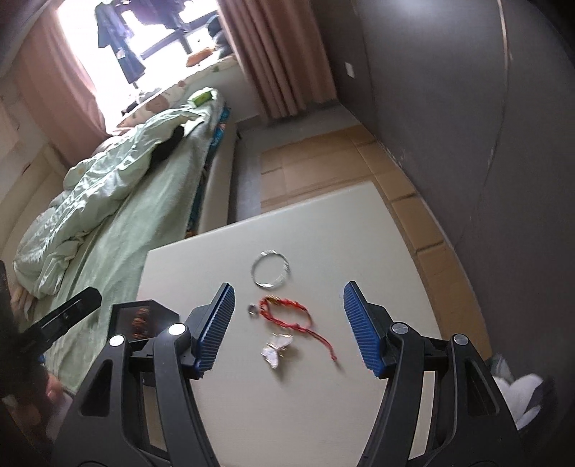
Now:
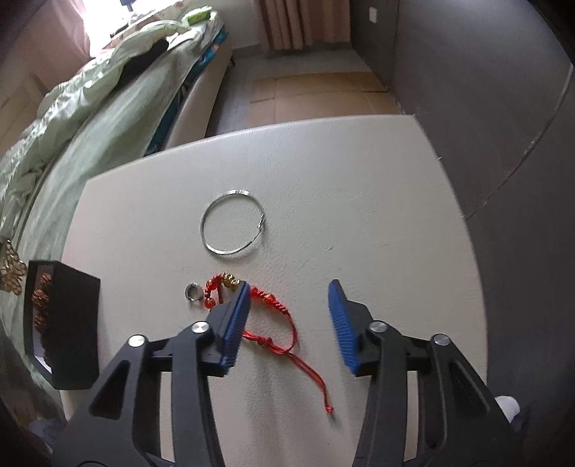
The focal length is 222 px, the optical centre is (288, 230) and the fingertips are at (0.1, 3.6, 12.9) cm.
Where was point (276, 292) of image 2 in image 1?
[299, 300]
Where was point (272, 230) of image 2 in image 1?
[293, 270]
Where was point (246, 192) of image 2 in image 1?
[275, 251]
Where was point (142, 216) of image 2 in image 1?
[207, 272]
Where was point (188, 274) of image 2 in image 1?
[246, 300]
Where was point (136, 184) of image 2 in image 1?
[197, 252]
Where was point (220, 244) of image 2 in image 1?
[264, 281]
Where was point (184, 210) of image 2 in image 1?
[235, 265]
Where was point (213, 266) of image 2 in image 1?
[262, 293]
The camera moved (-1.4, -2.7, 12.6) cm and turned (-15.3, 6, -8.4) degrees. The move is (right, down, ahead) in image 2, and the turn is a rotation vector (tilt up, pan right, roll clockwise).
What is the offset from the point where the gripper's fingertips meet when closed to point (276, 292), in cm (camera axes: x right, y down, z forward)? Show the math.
Same point in image 1: (299, 300)
Lens distortion: small
With the camera's turn undone = (299, 300) rotated by (15.3, -6, 8.4) degrees = (270, 238)
Shift in y = 238 − 292 = -54 px
Pixels from centre = 238 − 230 = 8 px
Depth = (focal length × move down − pixels from centre × move ahead) ÷ shift = (222 × (-2.7) − 8 × 12.6) ÷ (-54) = (-599.4 − 100.8) ÷ (-54) = -700.2 ÷ (-54) = 13.0 cm
Right of the camera = (x − centre x) × depth ÷ focal length = (276 − 288) × 13.0 ÷ 222 = -0.7 cm
Down from the camera = (y − centre y) × depth ÷ focal length = (292 − 230) × 13.0 ÷ 222 = 3.6 cm
From the fingertips = (right, down, depth) − fingertips = (-0.7, 3.6, 13.0) − (0.1, 3.6, 12.9) = (-0.8, 0.0, 0.1) cm
Would closing now pinch that exact spot? yes
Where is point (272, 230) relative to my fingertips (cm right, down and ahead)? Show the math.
Same point in image 1: (293, 270)
Lens distortion: small
With the camera's turn undone = (293, 270) rotated by (15.3, -6, 8.4) degrees = (268, 209)
Shift in y = 209 − 230 = -21 px
Pixels from centre = 209 − 230 = -21 px
Depth = (focal length × move down − pixels from centre × move ahead) ÷ shift = (222 × (-2.7) − (-21) × 12.6) ÷ (-21) = (-599.4 − (-264.6)) ÷ (-21) = -334.8 ÷ (-21) = 15.9 cm
Right of the camera = (x − centre x) × depth ÷ focal length = (272 − 288) × 15.9 ÷ 222 = -1.1 cm
Down from the camera = (y − centre y) × depth ÷ focal length = (230 − 230) × 15.9 ÷ 222 = 0.0 cm
From the fingertips = (right, down, depth) − fingertips = (-1.1, 0.0, 15.9) − (0.1, 3.6, 12.9) = (-1.2, -3.6, 3.0) cm
Would closing now pinch that exact spot? no
